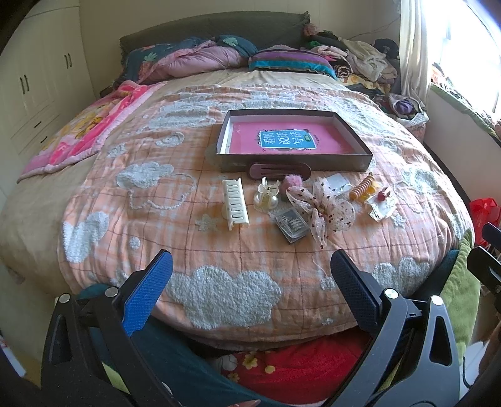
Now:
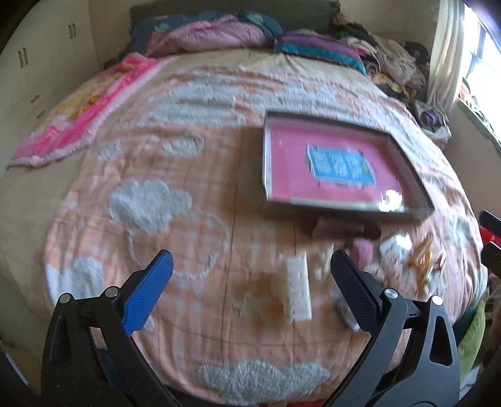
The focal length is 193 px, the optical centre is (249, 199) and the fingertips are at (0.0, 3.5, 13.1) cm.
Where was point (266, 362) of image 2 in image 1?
[219, 268]
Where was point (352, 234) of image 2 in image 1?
[285, 174]
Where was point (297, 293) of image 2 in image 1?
[234, 203]
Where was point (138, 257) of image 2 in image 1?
[135, 204]
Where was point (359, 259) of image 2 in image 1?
[289, 185]
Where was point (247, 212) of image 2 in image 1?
[209, 170]
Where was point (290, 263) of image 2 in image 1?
[228, 185]
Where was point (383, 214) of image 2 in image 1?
[313, 158]
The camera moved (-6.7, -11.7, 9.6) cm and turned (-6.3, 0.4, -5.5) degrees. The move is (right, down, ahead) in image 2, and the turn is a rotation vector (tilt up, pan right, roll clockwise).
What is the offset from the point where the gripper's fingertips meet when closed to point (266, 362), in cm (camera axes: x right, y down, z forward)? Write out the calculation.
In image 1: (219, 268)
Lens distortion: too large to triangulate
Estimated depth ≈ 15.1 cm
Right of the camera ≈ 1.9 cm
Down from the camera ≈ 17.6 cm
From the fingertips = (right, down, depth) − fingertips = (1.9, 17.6, 15.1) − (0.0, 3.5, 13.1) = (1.9, 14.1, 2.0) cm
Is that point where the fingertips would close? no
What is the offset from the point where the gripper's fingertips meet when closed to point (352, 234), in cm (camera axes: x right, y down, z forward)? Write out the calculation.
In image 1: (285, 174)
Lens distortion: too large to triangulate
Estimated depth ≈ 22.3 cm
Right of the camera ≈ 13.4 cm
Down from the camera ≈ 4.6 cm
From the fingertips = (right, down, depth) − fingertips = (13.4, 4.6, 22.3) − (0.0, 3.5, 13.1) = (13.4, 1.1, 9.2) cm
Is that point where the fingertips would close? no
